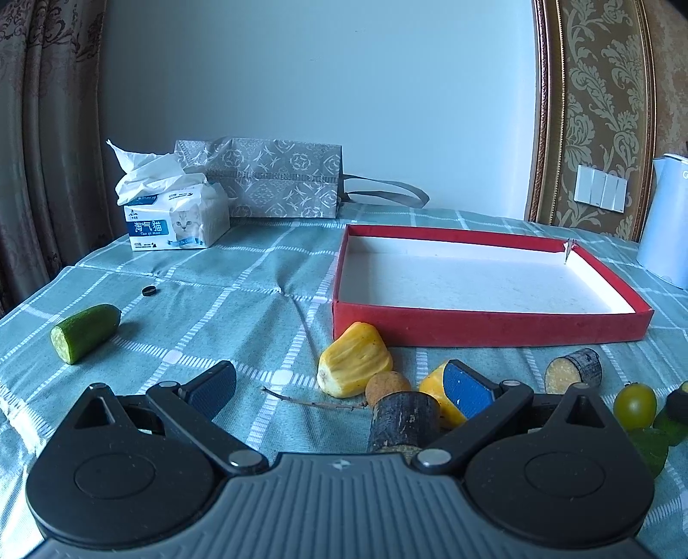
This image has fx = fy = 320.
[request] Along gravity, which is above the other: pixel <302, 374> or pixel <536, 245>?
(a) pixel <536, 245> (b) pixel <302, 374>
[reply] a
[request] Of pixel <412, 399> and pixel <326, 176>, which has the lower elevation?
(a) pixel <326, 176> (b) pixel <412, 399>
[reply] b
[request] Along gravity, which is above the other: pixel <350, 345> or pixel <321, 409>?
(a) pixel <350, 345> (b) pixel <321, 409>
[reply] a
